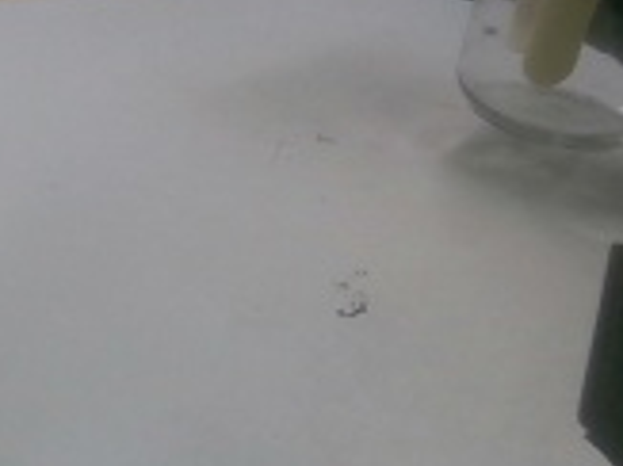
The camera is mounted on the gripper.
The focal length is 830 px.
I need the actual distance from the point at (277, 189) to the point at (326, 51), not the on-screen one.
188 mm.
I need the actual distance from the point at (170, 349) to the point at (170, 276), not the on-screen one.
36 mm.
I need the actual distance from the point at (403, 227) to the point at (170, 40), not the on-screen one.
205 mm.
Check: the point at (170, 349) nearer than 400 mm to camera? (yes/no)
Yes.
As seen in the photo, which lies farther from the camera: the point at (170, 276) or the point at (238, 51)?
The point at (238, 51).
Identify the one closer to the camera: the point at (277, 189) or the point at (326, 51).
The point at (277, 189).
Checking: how far is the point at (170, 40) from my camera right now?
464 mm.
